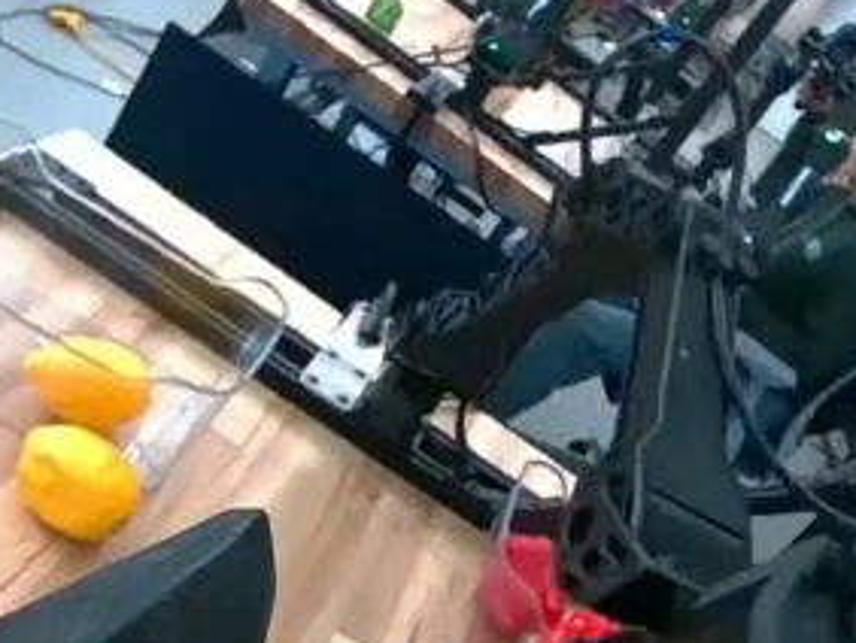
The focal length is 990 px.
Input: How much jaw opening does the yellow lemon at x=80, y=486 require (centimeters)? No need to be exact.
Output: 7
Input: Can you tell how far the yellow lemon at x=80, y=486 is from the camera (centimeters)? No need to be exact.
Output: 58
